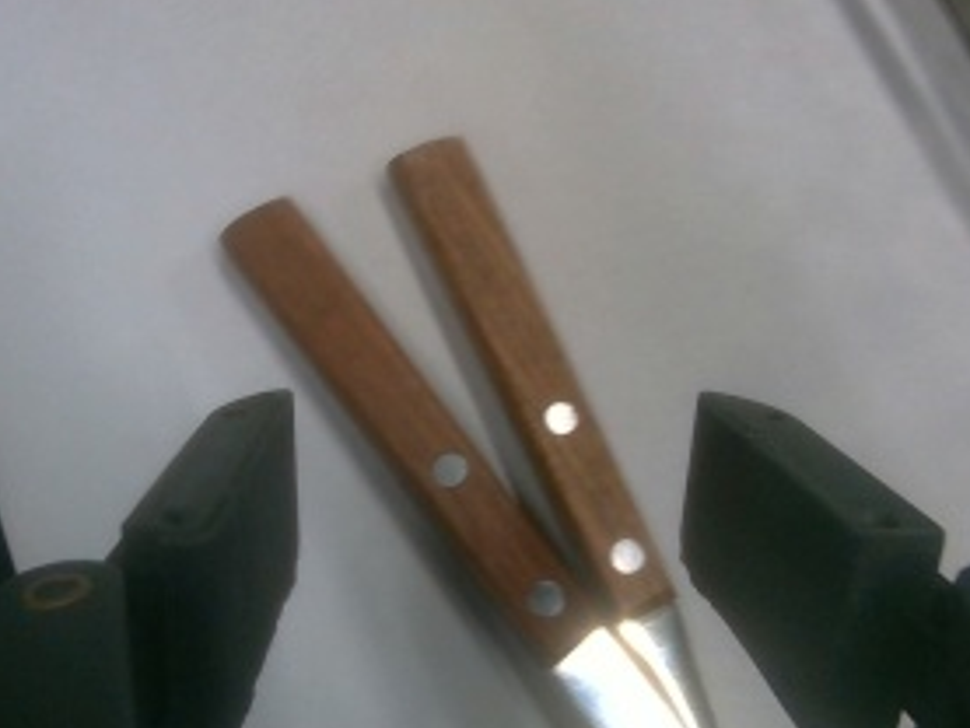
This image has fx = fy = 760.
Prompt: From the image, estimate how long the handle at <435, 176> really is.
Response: Estimated 9.6 cm.

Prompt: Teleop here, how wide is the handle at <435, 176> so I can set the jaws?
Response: About 1.3 cm.

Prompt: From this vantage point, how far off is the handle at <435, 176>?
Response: Estimated at 14.9 cm.

